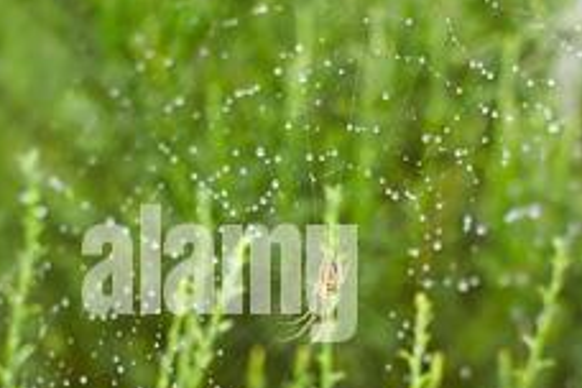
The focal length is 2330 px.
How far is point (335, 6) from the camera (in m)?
0.780
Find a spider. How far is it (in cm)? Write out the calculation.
Location: (322, 299)
Opposite edges: (297, 338), (340, 259)
Size in the image = √((340 − 297)² + (338 − 259)²) = 90 px
Physical size ≈ 2.7 cm
Distance from the camera = focal length × physical size ÷ size in the image = 2330 × 2.7 ÷ 90 = 69.9 cm
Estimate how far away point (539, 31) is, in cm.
81.3
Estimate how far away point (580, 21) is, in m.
0.870
